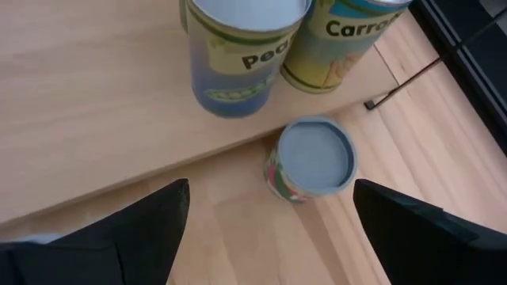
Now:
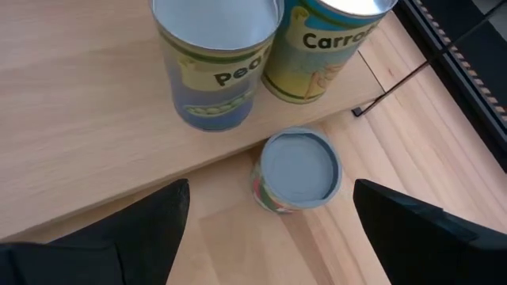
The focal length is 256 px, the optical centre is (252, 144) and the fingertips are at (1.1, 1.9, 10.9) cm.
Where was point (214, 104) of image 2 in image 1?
[237, 88]
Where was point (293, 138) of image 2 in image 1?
[310, 127]
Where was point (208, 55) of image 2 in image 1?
[239, 36]
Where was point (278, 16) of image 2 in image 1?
[306, 1]
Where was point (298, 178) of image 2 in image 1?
[314, 166]
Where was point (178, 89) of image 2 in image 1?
[201, 74]
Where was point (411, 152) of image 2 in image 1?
[422, 146]
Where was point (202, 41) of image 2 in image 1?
[234, 21]
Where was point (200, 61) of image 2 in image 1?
[230, 42]
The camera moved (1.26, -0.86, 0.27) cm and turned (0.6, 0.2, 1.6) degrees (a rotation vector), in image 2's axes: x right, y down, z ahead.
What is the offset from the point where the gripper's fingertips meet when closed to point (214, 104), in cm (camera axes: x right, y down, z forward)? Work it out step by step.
In image 1: (237, 88)
Lens distortion: small
With the camera's turn undone = (237, 88) rotated by (-0.6, -0.2, -1.6) degrees = (235, 91)
Parallax in x = 235 - 214 = 21 px
Pixels from centre = 235 - 252 = -17 px
Depth = (focal length * move right - pixels from centre * move ahead) / parallax = (256 * 1.26 - (-17) * 0.27) / 21 = (322.56 - (-4.59)) / 21 = 327.15 / 21 = 15.6 cm
Right of the camera = (x - centre x) * depth / focal length = (214 - 252) * 15.6 / 256 = -2.3 cm
Down from the camera = (y - centre y) * depth / focal length = (104 - 144) * 15.6 / 256 = -2.4 cm
From the fingertips = (right, down, depth) - fingertips = (-2.3, -2.4, 15.6) - (1.1, 1.9, 10.9) = (-3.4, -4.3, 4.7) cm
Is that point where the fingertips would close? no
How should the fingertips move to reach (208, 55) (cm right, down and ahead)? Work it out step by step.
In image 1: (239, 36)
Lens distortion: small
With the camera's turn undone = (239, 36) rotated by (-0.6, -0.2, -1.6) degrees = (235, 40)
Parallax in x = 235 - 208 = 27 px
Pixels from centre = 235 - 252 = -17 px
Depth = (focal length * move right - pixels from centre * move ahead) / parallax = (256 * 1.26 - (-17) * 0.27) / 27 = (322.56 - (-4.59)) / 27 = 327.15 / 27 = 12.1 cm
Right of the camera = (x - centre x) * depth / focal length = (208 - 252) * 12.1 / 256 = -2.1 cm
Down from the camera = (y - centre y) * depth / focal length = (55 - 144) * 12.1 / 256 = -4.2 cm
From the fingertips = (right, down, depth) - fingertips = (-2.1, -4.2, 12.1) - (1.1, 1.9, 10.9) = (-3.2, -6.1, 1.2) cm
Is that point where the fingertips would close? no
